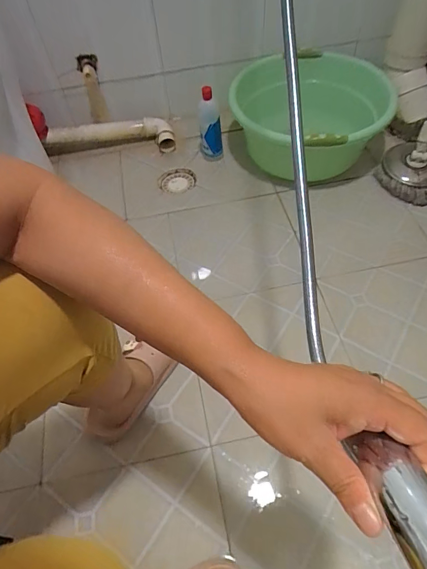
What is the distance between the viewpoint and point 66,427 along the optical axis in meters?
0.69

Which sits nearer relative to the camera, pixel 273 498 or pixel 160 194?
pixel 273 498

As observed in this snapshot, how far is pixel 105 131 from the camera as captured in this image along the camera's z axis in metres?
1.11

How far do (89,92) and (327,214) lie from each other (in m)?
0.72

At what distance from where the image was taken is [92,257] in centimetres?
27.6

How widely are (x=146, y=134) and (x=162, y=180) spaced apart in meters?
0.15

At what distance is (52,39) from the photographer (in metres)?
0.96

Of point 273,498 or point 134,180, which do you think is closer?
point 273,498

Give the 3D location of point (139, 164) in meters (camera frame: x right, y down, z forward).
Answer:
(-0.211, -0.345, 1.088)

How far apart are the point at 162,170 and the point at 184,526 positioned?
0.84 meters

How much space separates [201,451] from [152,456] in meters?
0.09

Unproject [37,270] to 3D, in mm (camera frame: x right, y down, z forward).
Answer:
(-134, -11, 290)

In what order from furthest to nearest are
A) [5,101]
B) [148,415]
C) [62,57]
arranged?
[62,57], [5,101], [148,415]

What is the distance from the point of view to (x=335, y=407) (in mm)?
225

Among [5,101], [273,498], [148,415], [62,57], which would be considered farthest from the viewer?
[62,57]

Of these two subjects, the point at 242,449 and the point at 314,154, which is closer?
the point at 242,449

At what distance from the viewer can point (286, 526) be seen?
0.59 m

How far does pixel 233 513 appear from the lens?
24.07 inches

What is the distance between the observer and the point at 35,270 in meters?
0.29

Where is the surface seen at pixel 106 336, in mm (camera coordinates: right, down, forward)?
(-109, 53, 386)

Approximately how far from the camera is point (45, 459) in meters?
0.66

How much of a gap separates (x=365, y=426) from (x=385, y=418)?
13 mm

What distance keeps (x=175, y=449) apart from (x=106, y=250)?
19.73 inches
